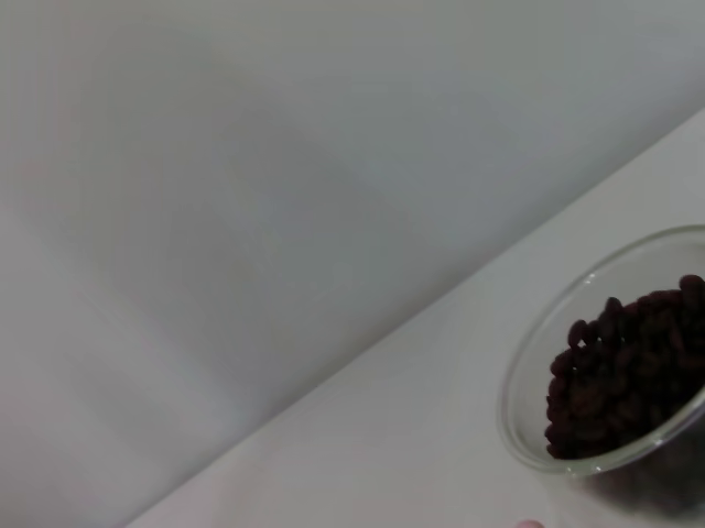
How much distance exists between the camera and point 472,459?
1.182 ft

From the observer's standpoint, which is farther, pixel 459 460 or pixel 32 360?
pixel 32 360

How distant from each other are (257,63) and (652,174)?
27.8 cm

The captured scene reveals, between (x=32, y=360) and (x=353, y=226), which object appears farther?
(x=32, y=360)

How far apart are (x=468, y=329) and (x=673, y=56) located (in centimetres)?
22.2

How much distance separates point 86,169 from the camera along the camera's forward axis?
0.559 meters

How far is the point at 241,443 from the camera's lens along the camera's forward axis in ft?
2.336

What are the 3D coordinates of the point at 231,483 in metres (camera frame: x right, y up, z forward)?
(-0.125, -0.212, 0.653)

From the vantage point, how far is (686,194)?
1.197ft

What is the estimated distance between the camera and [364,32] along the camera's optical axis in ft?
1.501

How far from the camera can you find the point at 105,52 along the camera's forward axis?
498mm

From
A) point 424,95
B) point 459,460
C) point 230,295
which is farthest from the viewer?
point 230,295

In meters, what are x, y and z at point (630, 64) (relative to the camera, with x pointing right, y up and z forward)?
(0.177, 0.132, 0.441)

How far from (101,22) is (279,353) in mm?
322

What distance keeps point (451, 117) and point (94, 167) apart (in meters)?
0.296

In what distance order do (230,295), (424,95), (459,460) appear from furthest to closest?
(230,295)
(424,95)
(459,460)

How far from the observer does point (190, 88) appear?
503 millimetres

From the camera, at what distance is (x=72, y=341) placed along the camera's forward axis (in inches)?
26.54

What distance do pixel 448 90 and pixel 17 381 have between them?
553mm

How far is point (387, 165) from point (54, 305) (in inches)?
14.30

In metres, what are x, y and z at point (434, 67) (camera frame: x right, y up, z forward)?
(0.052, 0.137, 0.463)

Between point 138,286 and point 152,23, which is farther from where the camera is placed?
point 138,286

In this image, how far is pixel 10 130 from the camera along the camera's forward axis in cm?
54.8
